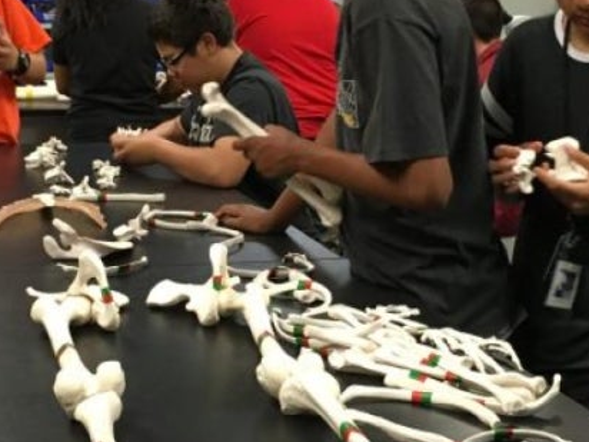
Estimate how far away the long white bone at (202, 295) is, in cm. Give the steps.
Opposite edges: (146, 304), (230, 245)
Actual size ~ 17.3 cm
Apparent size = sqrt((230 - 146)**2 + (304 - 245)**2) = 103 px
Focal length ~ 1120 px
Distance from the camera = focal length * actual size / apparent size = 1120 * 17.3 / 103 = 188.1 cm
